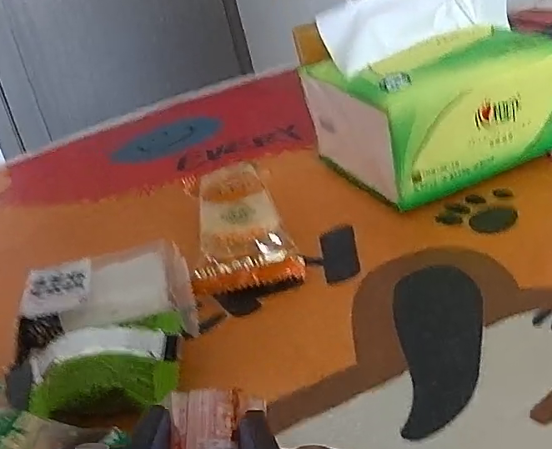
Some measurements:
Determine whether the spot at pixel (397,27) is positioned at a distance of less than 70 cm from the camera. Yes
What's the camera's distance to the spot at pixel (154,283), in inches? 9.6 in
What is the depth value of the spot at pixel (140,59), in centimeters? 189.5 cm
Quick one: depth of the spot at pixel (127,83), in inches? 75.0 in
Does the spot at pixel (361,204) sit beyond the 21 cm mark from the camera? Yes
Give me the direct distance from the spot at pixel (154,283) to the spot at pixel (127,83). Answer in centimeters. 177.6 cm
